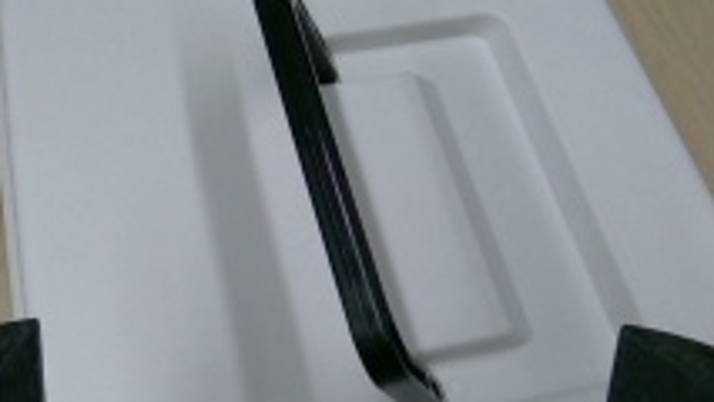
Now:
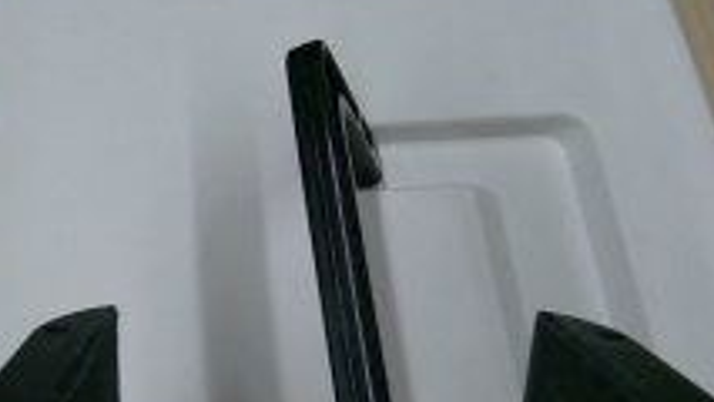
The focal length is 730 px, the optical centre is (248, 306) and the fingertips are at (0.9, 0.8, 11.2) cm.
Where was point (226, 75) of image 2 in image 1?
[201, 17]
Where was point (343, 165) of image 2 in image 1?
[304, 59]
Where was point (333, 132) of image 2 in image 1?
[290, 23]
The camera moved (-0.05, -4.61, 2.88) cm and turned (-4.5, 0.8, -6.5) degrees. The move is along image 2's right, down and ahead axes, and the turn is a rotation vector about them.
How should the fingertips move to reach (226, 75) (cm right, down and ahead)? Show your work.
Match in image 1: (201, 17)
Lens distortion: small
Corrected for the turn = (201, 17) rotated by (4.5, -0.8, 6.5) degrees = (226, -56)
Shift in y = -56 - 75 = -131 px
Pixels from centre = -56 - 306 = -362 px
Depth = (focal length * move down - pixels from centre * move ahead) / shift = (730 * (-4.61) - (-362) * 2.88) / (-131) = (-3365.3 - (-1042.56)) / (-131) = -2322.74 / (-131) = 17.7 cm
Right of the camera = (x - centre x) * depth / focal length = (226 - 248) * 17.7 / 730 = -0.5 cm
Down from the camera = (y - centre y) * depth / focal length = (75 - 306) * 17.7 / 730 = -5.6 cm
Offset = (right, down, depth) - fingertips = (-0.5, -5.6, 17.7) - (0.9, 0.8, 11.2) = (-1.4, -6.4, 6.5) cm
Would closing now pinch that exact spot? no
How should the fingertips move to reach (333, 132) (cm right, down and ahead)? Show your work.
Match in image 1: (290, 23)
Lens distortion: small
Corrected for the turn = (290, 23) rotated by (4.5, -0.8, 6.5) degrees = (317, -38)
Shift in y = -38 - 132 = -170 px
Pixels from centre = -38 - 306 = -344 px
Depth = (focal length * move down - pixels from centre * move ahead) / shift = (730 * (-4.61) - (-344) * 2.88) / (-170) = (-3365.3 - (-990.72)) / (-170) = -2374.58 / (-170) = 14.0 cm
Right of the camera = (x - centre x) * depth / focal length = (333 - 248) * 14.0 / 730 = 1.6 cm
Down from the camera = (y - centre y) * depth / focal length = (132 - 306) * 14.0 / 730 = -3.3 cm
Offset = (right, down, depth) - fingertips = (1.6, -3.3, 14.0) - (0.9, 0.8, 11.2) = (0.7, -4.1, 2.8) cm
Would closing now pinch that exact spot? no
